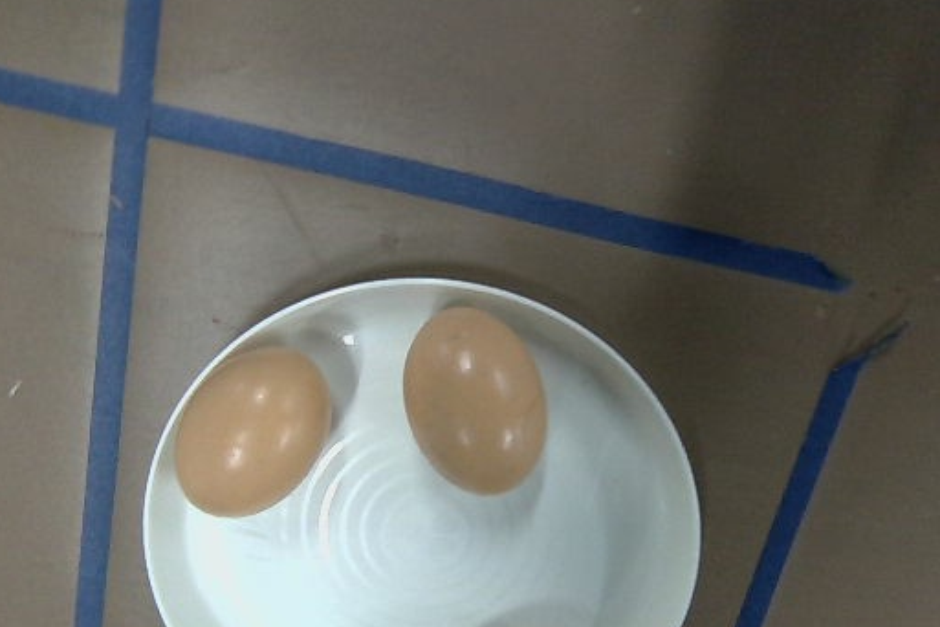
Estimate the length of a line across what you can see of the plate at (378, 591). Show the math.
Real span ~ 18.8 cm
Edge pixels: (156, 606), (682, 446)
Span in pixels = sqrt((682 - 156)**2 + (606 - 446)**2) = 550 px
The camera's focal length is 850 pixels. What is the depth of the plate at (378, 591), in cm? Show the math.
Distance = focal length * real span / span in pixels = 850 * 18.8 / 550 = 29.1 cm
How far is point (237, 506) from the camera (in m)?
0.264
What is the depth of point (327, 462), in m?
0.289
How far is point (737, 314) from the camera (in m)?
0.281
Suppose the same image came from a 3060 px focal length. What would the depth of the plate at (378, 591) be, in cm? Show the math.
Distance = focal length * real span / span in pixels = 3060 * 18.8 / 550 = 104.6 cm
